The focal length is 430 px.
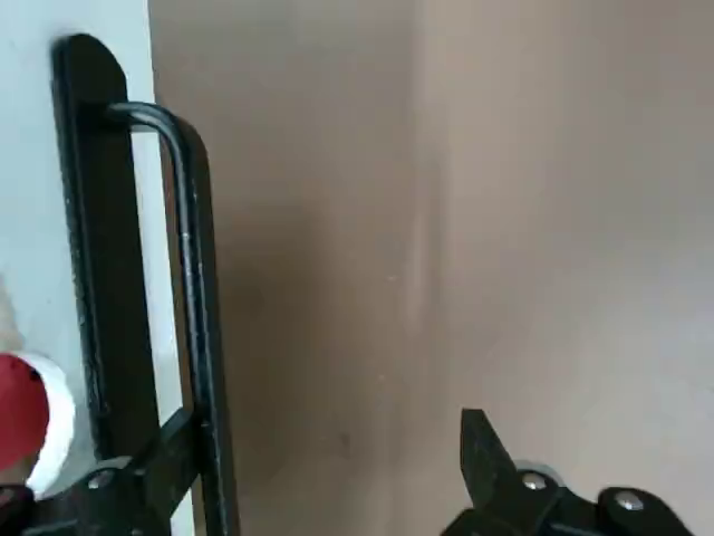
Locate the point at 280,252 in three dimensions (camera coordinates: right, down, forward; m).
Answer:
(-0.052, -0.014, 0.287)

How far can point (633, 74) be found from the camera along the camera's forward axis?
0.256 metres

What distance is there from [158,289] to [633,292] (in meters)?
0.286

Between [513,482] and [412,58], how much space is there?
248 millimetres

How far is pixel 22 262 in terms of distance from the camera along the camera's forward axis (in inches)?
6.85

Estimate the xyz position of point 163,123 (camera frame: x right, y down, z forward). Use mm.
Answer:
(-62, -48, 137)

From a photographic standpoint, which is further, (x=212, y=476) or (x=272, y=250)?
(x=272, y=250)

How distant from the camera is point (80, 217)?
0.196m

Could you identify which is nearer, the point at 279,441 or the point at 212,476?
the point at 212,476

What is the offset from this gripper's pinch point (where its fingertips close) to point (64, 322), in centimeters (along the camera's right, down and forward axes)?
(-12.1, -3.0, 3.2)

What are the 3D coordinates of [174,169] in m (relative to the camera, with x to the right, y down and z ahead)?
(-0.056, -0.032, 0.131)

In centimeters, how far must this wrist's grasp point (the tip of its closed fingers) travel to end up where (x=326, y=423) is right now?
15.0

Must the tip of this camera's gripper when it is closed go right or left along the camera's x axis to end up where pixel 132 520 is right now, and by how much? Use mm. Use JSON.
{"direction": "left", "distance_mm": 32}

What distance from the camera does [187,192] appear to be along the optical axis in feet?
0.422

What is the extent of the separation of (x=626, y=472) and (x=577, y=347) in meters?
0.091

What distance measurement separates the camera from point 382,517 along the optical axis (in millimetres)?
300

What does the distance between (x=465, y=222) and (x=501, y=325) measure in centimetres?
7.0

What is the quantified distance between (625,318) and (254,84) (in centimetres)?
27.9

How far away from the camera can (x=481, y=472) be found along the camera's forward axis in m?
0.113

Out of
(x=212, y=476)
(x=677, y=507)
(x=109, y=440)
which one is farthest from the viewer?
(x=677, y=507)

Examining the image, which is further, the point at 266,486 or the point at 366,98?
the point at 266,486

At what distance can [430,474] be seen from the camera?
0.293 metres

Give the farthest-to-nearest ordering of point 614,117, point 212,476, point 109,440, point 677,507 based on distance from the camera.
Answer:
point 677,507, point 614,117, point 109,440, point 212,476

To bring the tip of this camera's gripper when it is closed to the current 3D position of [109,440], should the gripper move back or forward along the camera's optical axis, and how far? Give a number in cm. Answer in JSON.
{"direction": "forward", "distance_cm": 4.5}

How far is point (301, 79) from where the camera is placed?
27.4 cm

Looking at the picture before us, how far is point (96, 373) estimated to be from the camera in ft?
0.654

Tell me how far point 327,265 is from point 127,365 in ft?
0.423
